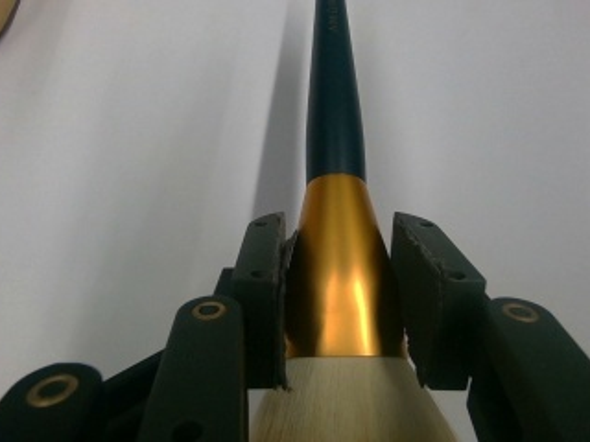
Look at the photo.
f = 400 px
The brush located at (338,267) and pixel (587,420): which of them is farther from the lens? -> Of the two, the brush located at (338,267) and pixel (587,420), the farther is the brush located at (338,267).
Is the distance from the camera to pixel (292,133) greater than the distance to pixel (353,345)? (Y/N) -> Y
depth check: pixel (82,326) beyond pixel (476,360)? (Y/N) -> Y
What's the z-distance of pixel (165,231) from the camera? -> As far as I can tell, pixel (165,231) is 17.1 cm from the camera.
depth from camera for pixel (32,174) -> In camera coordinates, pixel (32,174) has a depth of 18.0 cm.
